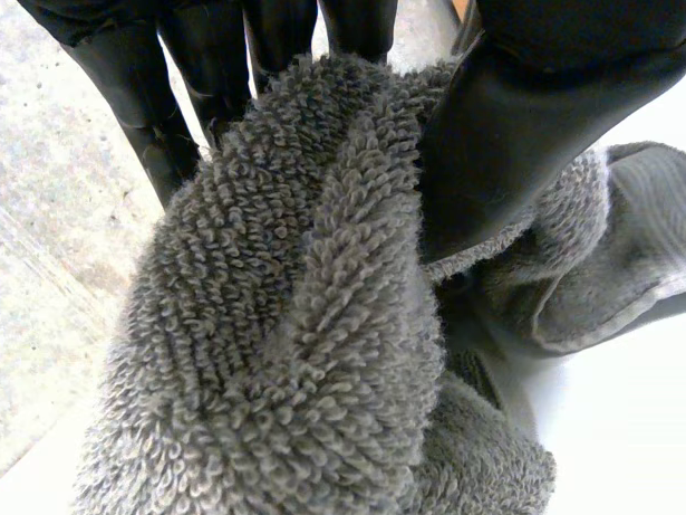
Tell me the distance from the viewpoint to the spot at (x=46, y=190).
around 0.547 m

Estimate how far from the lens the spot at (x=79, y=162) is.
around 0.575 m

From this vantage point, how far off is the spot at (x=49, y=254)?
around 0.542 m

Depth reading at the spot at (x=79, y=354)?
around 0.555 m

